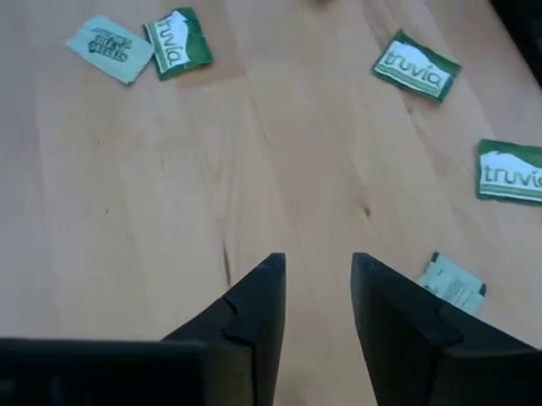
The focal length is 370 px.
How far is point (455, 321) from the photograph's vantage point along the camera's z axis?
0.064m

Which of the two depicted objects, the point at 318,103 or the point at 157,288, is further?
the point at 318,103

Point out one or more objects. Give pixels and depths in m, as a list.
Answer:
- sachet (452, 280): 0.206 m

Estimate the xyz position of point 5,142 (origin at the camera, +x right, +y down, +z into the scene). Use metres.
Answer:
(-0.173, -0.039, 0.237)

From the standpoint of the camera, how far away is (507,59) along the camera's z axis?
0.827ft

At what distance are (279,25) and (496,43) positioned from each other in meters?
0.154

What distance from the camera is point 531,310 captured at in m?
0.201

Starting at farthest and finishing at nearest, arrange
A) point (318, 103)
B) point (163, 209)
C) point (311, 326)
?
point (318, 103), point (163, 209), point (311, 326)

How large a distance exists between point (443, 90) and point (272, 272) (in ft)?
0.688

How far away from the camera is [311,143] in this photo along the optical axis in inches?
9.21

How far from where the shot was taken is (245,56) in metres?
0.255

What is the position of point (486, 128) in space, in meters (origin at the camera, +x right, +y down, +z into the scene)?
(0.140, -0.049, 0.236)

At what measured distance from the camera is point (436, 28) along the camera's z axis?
26.1cm

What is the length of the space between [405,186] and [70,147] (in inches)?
8.43

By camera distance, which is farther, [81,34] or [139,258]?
[81,34]

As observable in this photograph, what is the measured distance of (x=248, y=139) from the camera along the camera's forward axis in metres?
0.235

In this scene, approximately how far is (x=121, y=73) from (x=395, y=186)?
0.649 ft

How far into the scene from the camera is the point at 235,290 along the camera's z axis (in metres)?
0.079
